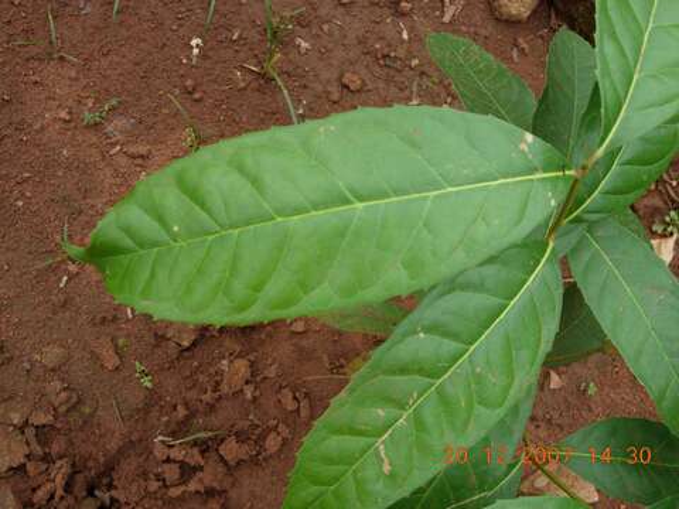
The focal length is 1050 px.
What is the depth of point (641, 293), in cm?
41.9
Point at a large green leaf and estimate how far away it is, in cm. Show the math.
Location: (324, 214)
Endpoints: (70, 252), (562, 167)
Size in pixels = sqrt((562 - 70)**2 + (252 - 167)**2) = 499 px
True size ~ 16.5 cm
Depth = focal length * true size / size in pixels = 1050 * 16.5 / 499 = 34.7 cm
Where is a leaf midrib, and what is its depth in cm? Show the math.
Location: (341, 209)
Endpoints: (99, 256), (570, 171)
Size in pixels = sqrt((570 - 99)**2 + (256 - 171)**2) = 479 px
True size ~ 16.0 cm
Depth = focal length * true size / size in pixels = 1050 * 16.0 / 479 = 35.1 cm
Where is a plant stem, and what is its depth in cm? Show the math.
Location: (572, 195)
Endpoints: (548, 239), (597, 150)
Size in pixels = sqrt((597 - 548)**2 + (239 - 150)**2) = 102 px
True size ~ 3.9 cm
Depth = focal length * true size / size in pixels = 1050 * 3.9 / 102 = 40.1 cm
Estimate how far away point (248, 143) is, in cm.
34.8
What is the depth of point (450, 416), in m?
0.38
